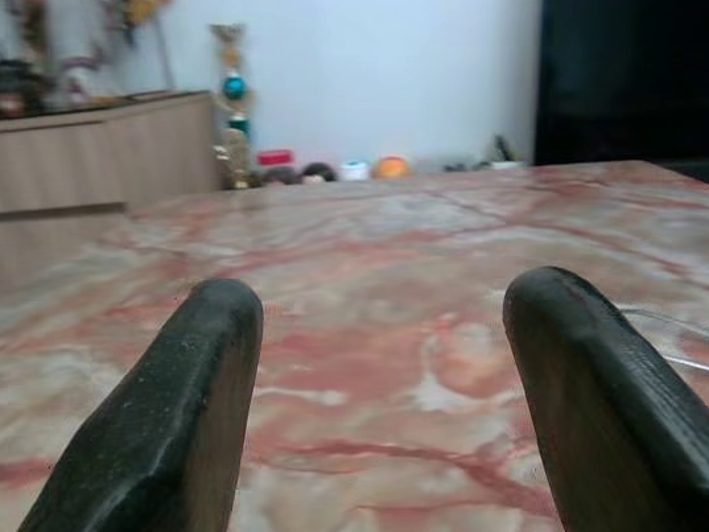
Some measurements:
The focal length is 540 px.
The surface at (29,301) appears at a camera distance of 55.8 cm.
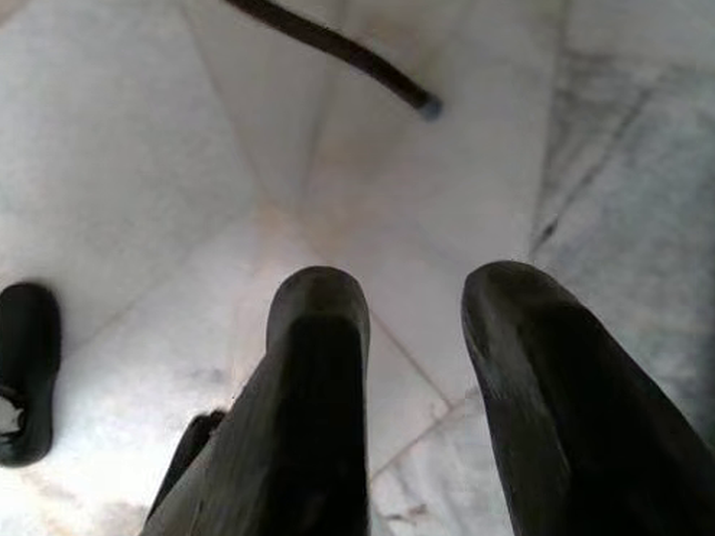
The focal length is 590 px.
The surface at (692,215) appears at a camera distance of 68.0 cm.
